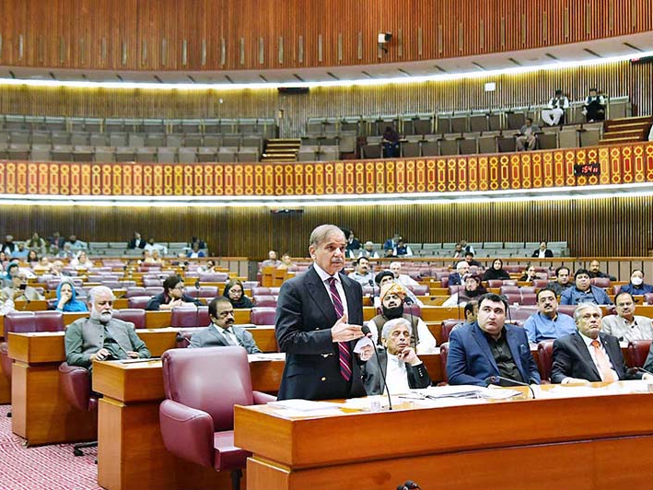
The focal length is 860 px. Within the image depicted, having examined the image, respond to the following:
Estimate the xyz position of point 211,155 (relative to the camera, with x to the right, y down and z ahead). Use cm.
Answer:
(-301, -235, 2266)

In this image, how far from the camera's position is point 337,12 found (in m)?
22.5

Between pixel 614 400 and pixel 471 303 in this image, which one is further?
pixel 471 303

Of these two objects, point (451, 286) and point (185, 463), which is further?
point (451, 286)

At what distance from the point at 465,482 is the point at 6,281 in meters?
9.51

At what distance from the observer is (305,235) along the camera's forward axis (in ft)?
78.2

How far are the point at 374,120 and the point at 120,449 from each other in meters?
19.4

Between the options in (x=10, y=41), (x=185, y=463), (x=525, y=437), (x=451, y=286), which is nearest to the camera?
(x=525, y=437)

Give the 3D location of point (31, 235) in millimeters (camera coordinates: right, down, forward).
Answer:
(-8008, -263, 23596)

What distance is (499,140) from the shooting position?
66.1 feet

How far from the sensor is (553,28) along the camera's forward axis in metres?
19.6

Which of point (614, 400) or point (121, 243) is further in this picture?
point (121, 243)

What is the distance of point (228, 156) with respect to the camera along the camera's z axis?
2264cm

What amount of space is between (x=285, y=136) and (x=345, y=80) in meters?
2.42

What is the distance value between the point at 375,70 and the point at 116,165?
7.13 m

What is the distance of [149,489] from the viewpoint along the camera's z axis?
467 centimetres

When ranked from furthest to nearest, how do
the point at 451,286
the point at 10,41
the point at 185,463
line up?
the point at 10,41 > the point at 451,286 > the point at 185,463

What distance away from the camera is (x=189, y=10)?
2339cm

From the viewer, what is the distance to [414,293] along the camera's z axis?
1124cm

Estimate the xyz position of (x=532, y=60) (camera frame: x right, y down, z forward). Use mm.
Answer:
(5084, -4551, 21205)

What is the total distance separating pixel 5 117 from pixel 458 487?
2295 cm

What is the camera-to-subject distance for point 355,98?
24412 millimetres

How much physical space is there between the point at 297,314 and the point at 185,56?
20464mm
